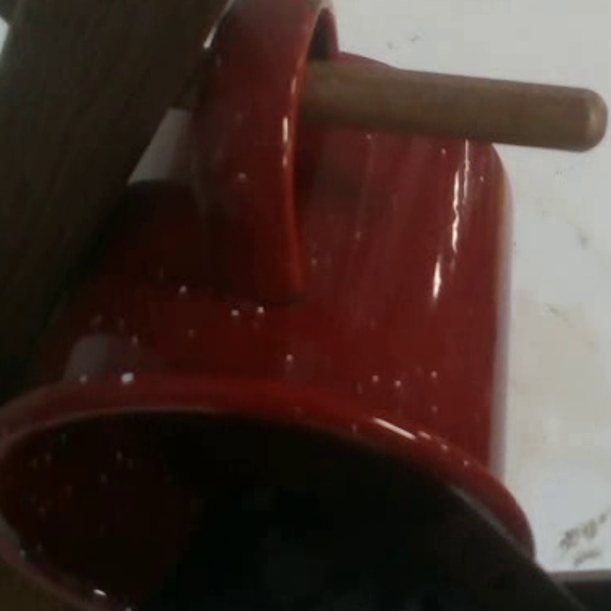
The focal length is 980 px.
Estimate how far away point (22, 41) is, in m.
0.128
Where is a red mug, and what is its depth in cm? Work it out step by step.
Pixel: (311, 289)
Edges: (104, 242), (491, 470)
Apparent size = √((491 - 104)² + (470 - 242)²) = 449 px
Real size ≈ 7.3 cm
Distance from the camera = focal length · real size / apparent size = 980 · 7.3 / 449 = 15.9 cm
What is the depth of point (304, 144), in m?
0.157
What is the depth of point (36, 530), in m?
0.181
